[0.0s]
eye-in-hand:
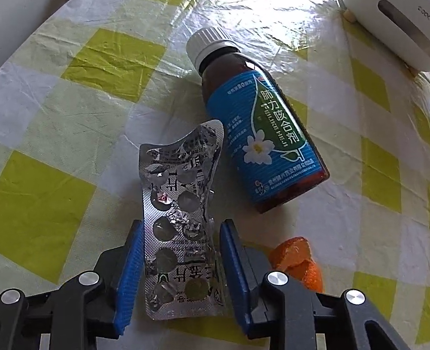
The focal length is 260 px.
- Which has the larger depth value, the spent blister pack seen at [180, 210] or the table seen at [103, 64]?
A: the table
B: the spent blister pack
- A
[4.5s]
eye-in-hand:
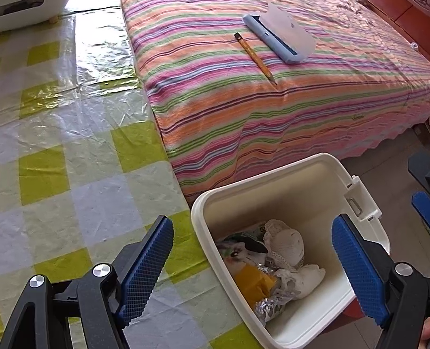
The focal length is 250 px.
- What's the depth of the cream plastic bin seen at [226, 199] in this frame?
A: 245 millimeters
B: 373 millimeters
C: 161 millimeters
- A
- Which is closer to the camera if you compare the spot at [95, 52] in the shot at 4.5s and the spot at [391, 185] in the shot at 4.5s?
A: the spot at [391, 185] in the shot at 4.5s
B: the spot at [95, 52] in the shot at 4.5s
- B
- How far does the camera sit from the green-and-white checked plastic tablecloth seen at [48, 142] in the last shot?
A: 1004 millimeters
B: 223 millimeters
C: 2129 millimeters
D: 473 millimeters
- B
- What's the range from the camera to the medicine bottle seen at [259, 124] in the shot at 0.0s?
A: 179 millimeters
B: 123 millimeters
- B
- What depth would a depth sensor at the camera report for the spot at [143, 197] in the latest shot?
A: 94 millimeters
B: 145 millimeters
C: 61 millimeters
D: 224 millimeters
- D
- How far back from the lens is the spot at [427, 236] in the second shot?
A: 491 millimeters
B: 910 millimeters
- B
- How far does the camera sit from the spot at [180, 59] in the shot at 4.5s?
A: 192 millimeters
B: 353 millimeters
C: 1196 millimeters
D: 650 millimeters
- B
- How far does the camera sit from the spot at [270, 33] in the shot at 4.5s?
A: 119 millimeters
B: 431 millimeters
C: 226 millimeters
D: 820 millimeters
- B
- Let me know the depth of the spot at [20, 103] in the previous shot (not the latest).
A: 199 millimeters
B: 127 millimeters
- B
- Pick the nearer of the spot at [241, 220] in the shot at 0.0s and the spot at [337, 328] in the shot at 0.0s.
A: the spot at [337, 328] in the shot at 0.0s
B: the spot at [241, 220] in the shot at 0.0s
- A
